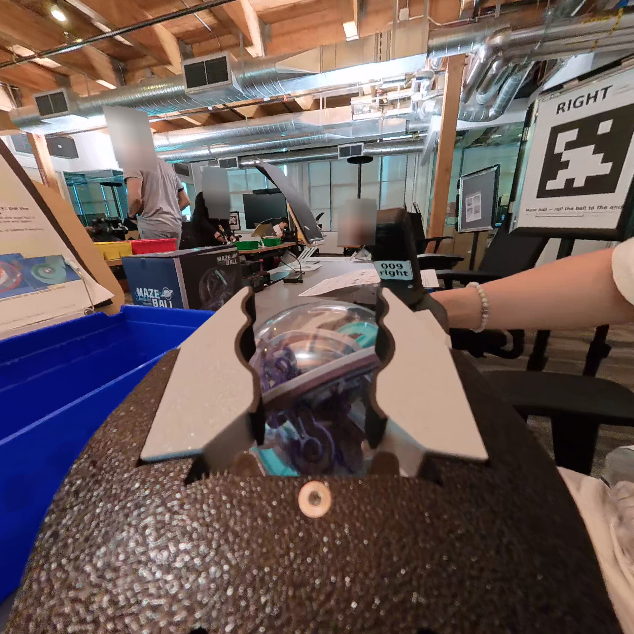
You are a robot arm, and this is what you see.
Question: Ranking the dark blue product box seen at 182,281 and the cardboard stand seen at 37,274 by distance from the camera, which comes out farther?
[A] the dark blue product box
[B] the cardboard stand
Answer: A

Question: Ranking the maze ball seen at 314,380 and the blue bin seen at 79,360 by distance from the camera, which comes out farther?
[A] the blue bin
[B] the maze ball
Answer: A

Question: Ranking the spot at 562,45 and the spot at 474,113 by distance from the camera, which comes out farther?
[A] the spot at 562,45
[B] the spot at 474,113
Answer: B

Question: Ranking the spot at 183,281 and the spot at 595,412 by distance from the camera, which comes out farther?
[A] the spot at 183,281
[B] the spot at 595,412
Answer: A

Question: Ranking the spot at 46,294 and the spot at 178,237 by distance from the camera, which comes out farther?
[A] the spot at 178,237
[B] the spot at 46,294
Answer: A

